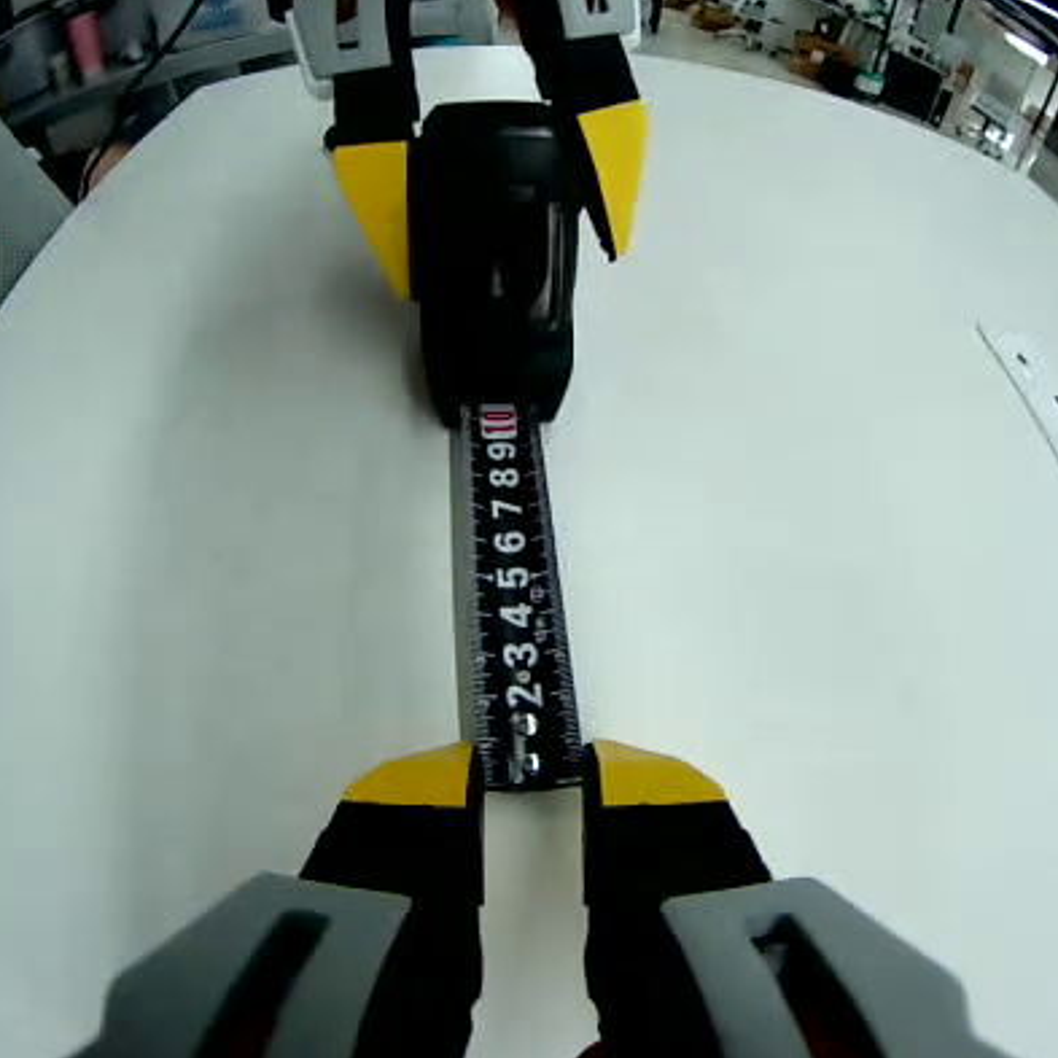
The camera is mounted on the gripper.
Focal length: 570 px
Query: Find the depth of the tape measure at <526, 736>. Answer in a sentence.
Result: The z-distance from the camera to the tape measure at <526, 736> is 0.117 m.
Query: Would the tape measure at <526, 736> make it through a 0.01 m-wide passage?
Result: no
